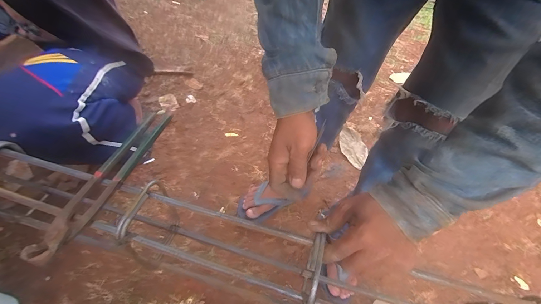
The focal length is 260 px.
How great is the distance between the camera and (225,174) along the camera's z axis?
0.85m

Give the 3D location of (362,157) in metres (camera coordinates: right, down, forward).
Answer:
(0.334, 0.020, 0.925)

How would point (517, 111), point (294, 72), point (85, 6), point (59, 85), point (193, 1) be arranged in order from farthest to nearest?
1. point (193, 1)
2. point (85, 6)
3. point (59, 85)
4. point (294, 72)
5. point (517, 111)

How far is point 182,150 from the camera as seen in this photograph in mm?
904

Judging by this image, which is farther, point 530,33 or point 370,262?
point 530,33

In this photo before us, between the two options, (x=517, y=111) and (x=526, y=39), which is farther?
(x=526, y=39)

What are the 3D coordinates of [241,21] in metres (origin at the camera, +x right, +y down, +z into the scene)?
(-0.184, -0.822, 1.612)

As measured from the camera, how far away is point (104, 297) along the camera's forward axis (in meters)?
0.59

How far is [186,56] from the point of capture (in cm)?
130.6

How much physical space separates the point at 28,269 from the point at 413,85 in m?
0.95

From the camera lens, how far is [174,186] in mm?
799

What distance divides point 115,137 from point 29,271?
15.28 inches

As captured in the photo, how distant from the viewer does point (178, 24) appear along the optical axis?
152.7 cm

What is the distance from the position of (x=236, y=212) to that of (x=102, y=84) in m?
0.46

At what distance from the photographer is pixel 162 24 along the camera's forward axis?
4.915 feet

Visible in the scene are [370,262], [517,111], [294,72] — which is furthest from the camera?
[294,72]

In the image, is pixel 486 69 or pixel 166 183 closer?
pixel 486 69

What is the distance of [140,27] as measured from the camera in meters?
1.44

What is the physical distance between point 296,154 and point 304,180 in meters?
0.04

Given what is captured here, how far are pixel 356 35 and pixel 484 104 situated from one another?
0.856 feet

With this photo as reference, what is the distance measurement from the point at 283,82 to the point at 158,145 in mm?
718

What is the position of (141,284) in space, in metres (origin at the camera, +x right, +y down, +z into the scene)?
(-0.308, 0.319, 0.614)

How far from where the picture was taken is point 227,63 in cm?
130.2
